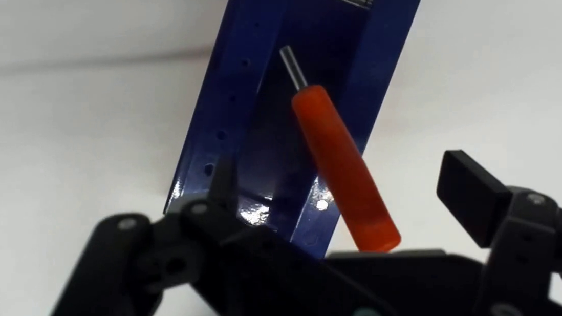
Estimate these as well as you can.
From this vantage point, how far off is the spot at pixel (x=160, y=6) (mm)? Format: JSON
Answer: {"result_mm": 249}
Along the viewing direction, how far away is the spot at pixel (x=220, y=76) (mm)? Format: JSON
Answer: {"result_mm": 198}
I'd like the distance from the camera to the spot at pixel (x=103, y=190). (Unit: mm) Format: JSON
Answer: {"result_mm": 274}
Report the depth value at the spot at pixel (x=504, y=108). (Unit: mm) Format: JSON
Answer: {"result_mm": 263}
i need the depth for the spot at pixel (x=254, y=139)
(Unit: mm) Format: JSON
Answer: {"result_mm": 223}
